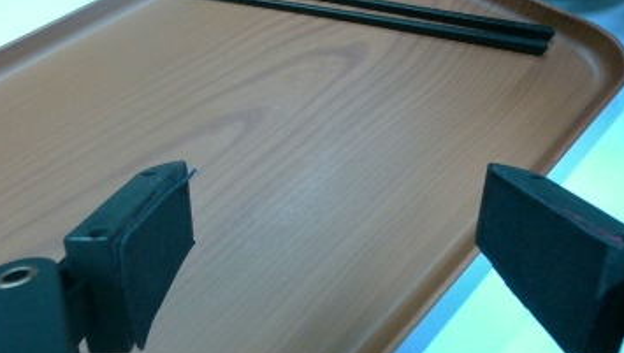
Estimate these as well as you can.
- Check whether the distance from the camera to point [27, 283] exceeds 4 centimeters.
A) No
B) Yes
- B
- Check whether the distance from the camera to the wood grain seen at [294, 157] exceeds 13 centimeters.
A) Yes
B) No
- A
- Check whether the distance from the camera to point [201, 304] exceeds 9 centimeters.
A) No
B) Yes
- B
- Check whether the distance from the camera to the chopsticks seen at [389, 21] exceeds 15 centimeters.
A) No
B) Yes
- B
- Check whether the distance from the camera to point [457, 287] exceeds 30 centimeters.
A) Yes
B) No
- B
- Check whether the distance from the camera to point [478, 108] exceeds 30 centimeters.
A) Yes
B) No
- B
